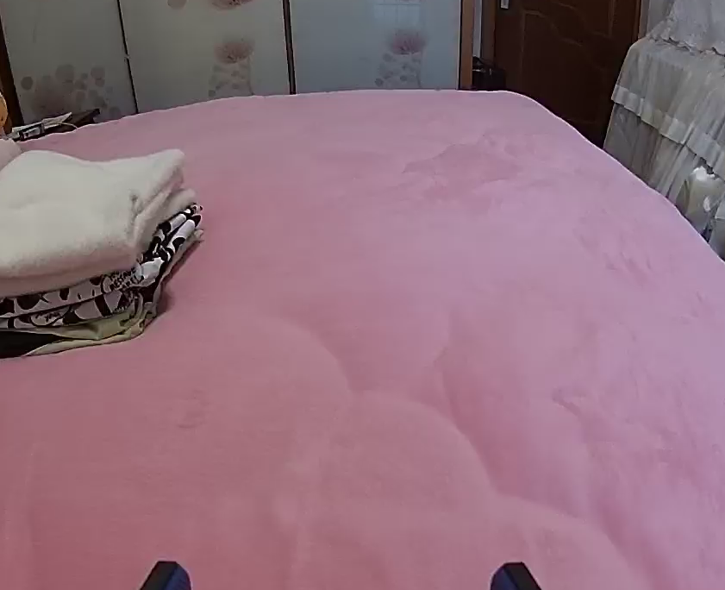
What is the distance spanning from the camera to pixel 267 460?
1.299 ft

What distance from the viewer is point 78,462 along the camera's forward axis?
1.284 feet

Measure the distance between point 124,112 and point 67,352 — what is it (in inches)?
80.81

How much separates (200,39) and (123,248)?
6.317 feet

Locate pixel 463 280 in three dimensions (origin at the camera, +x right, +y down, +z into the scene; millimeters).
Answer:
(117, -19, 615)

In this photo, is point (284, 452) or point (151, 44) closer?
point (284, 452)

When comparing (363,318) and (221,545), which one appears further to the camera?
(363,318)

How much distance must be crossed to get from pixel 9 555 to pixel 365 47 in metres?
2.22

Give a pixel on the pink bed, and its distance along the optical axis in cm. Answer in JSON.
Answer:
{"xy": [382, 398], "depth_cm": 45.6}

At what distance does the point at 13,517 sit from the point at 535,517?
0.43 meters

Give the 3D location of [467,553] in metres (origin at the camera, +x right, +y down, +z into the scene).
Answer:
(0.075, 0.174, 0.327)

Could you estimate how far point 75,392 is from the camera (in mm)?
462

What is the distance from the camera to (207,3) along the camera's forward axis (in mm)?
1942

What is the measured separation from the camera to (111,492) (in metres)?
0.37

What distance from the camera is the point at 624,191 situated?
0.90 m

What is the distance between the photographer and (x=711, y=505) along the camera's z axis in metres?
0.35

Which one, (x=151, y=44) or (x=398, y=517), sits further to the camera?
(x=151, y=44)

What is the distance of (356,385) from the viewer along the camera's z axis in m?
0.47
